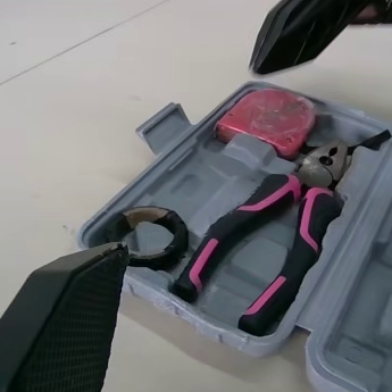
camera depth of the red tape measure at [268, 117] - 12.3 inches.
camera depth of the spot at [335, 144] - 11.6 inches.
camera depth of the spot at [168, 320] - 8.6 inches.
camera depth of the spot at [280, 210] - 10.1 inches.
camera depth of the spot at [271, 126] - 12.0 inches.
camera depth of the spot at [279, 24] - 8.3 inches.
